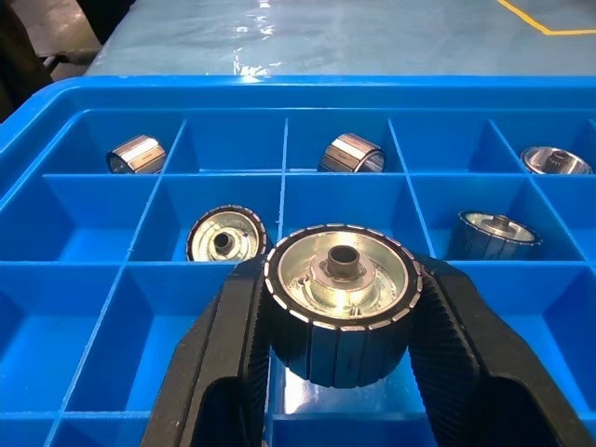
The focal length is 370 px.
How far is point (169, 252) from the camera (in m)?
0.180
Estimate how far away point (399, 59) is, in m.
0.390
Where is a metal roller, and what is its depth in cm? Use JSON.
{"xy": [345, 284], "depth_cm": 7.8}
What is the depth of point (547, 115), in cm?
19.5
